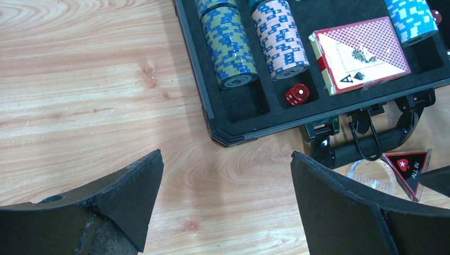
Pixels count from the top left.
**Question:** How should I move, left or right, to get my gripper in line with the small red die at (297,95)?
**Answer:** Going by the photo, right.

**Question:** How should I move, left or right, to get my gripper in line with the red-backed card deck at (361,59)?
**Answer:** Going by the photo, right.

**Question:** By how much should the gripper move forward to bring its tips level with the red-backed card deck at (361,59), in inches? No need to be exact.
**Answer:** Approximately 5 inches.

